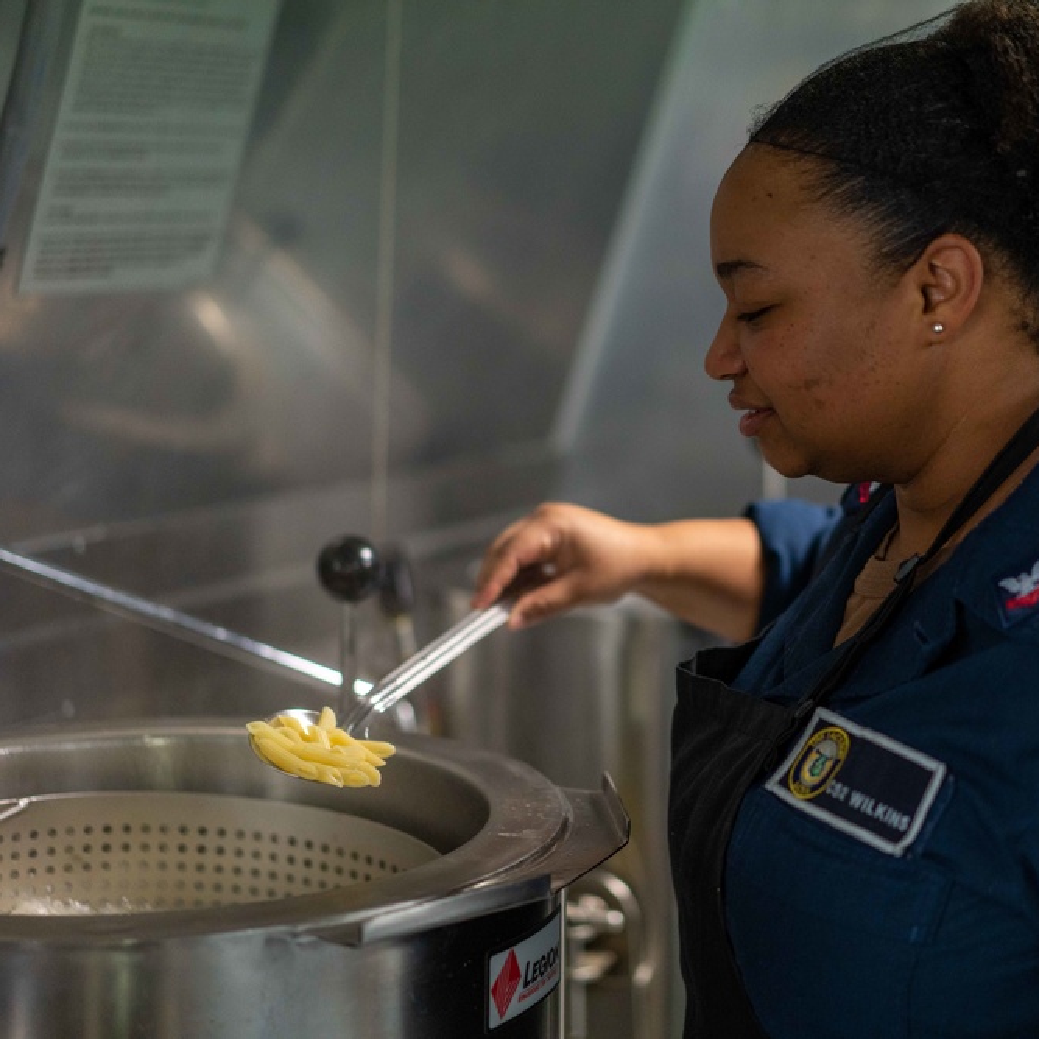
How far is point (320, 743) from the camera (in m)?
1.035
